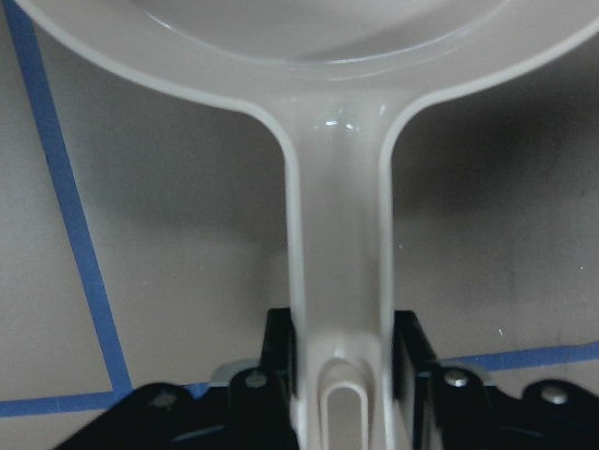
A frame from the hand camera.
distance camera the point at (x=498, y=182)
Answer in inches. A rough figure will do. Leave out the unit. 8
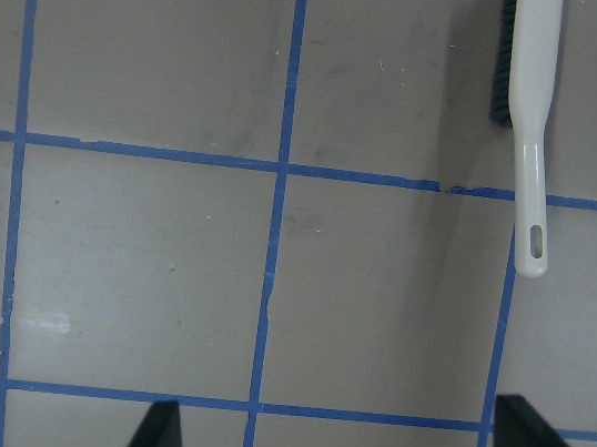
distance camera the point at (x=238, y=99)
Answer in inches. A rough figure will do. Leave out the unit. 19
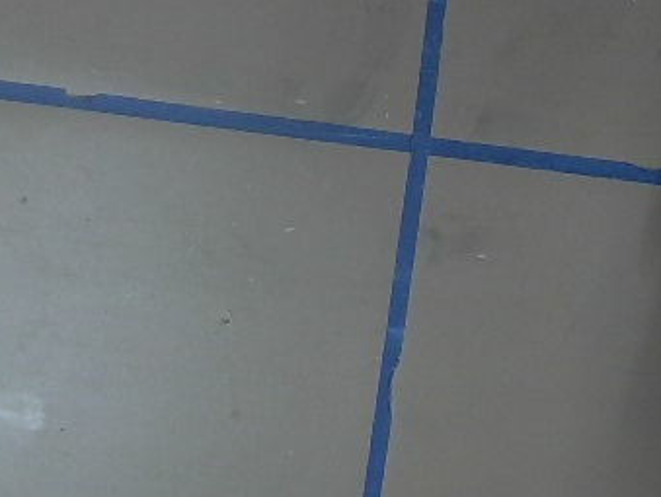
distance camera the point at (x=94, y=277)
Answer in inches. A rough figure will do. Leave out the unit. 20
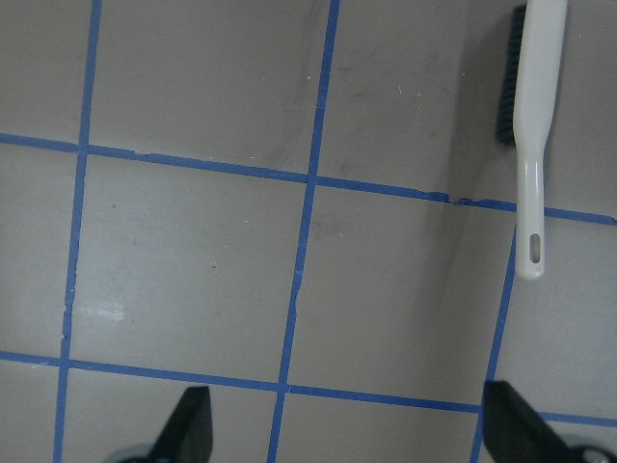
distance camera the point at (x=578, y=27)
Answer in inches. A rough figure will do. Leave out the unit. 19
